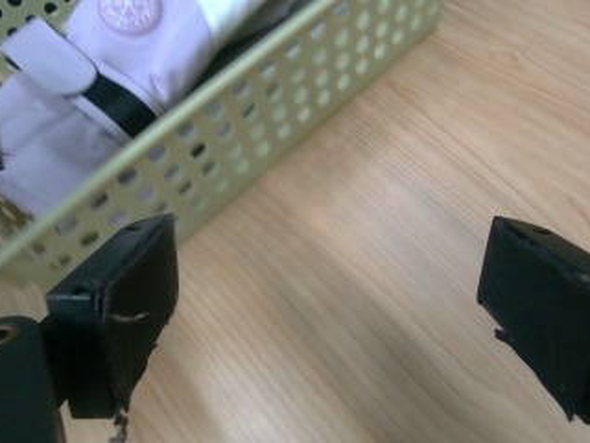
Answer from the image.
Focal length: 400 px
**Question:** What is the distance between the spot at pixel (157, 168) and the light green basket seen at (268, 102), measured point to point? In cm, please. Just the number.
**Answer:** 6

**Question:** From the camera's point of view, is the light green basket seen at (268, 102) more than 10 cm away? Answer yes or no.
**Answer:** yes

**Question:** in the picture how much farther away the spot at pixel (185, 19) is than the spot at pixel (157, 168)
In cm, please. Just the number.
**Answer:** 3

**Question:** How far does the spot at pixel (436, 394) lie from the point of view of this shot? In cm, please. Just the number.
**Answer:** 17

